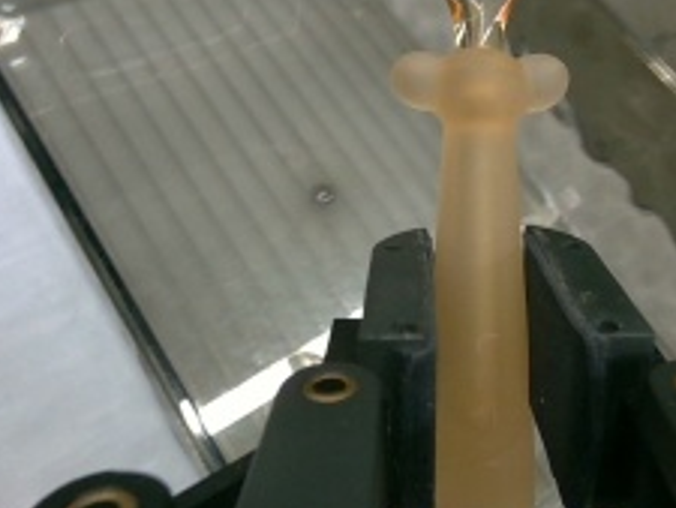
What's the camera depth reading for the small spoon at pixel (479, 269)?
0.086 m
Compared to the spot at pixel (190, 356), how much farther from the lens is the spot at pixel (377, 115)?
0.048 m
From the small spoon at pixel (479, 269), how far is the spot at pixel (58, 347)?
0.146 m
How far off is the spot at pixel (416, 157) from the spot at pixel (226, 190)?
0.068 m
If I'm looking through this camera, how far away is the spot at pixel (127, 238)?
0.210 m
Could you estimate how far the spot at pixel (226, 190) is from the camera?
0.222 m
Depth of the spot at pixel (223, 163) from the viewer?
0.226 m
Can you tell me which is farther away, the spot at pixel (416, 157) or the spot at pixel (58, 347)?
the spot at pixel (416, 157)
